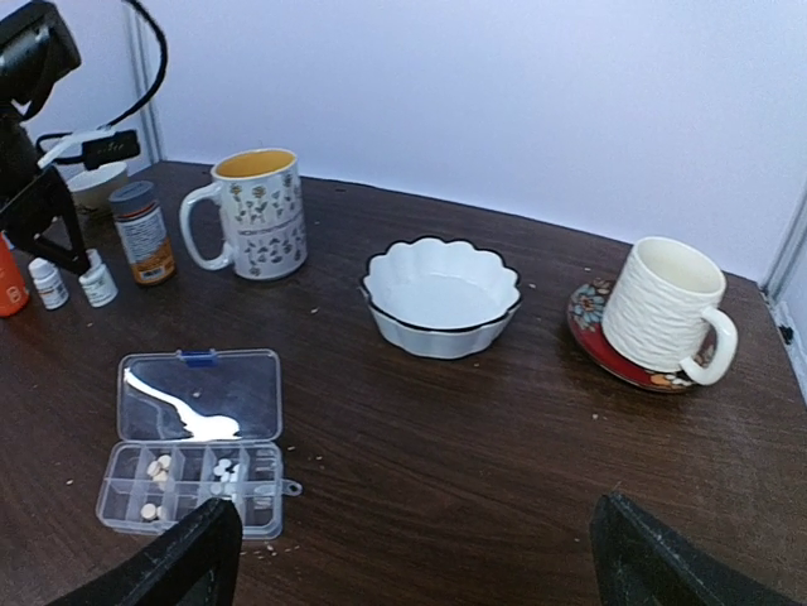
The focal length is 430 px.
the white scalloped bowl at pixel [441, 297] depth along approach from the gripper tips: 311 mm
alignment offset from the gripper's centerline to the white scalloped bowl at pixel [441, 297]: 28 mm to the right, then 74 mm down
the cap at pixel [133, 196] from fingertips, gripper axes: 282 mm to the left, then 37 mm up, then 309 mm forward
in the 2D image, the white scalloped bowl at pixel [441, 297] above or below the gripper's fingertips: above
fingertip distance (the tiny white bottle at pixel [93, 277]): 395 mm
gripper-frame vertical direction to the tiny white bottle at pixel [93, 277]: down
